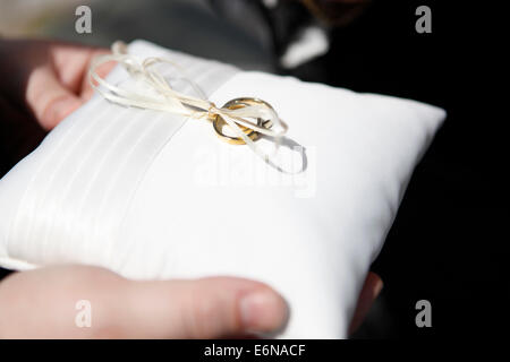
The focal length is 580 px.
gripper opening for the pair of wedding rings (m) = 0.022
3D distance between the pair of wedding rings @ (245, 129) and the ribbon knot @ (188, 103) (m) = 0.024
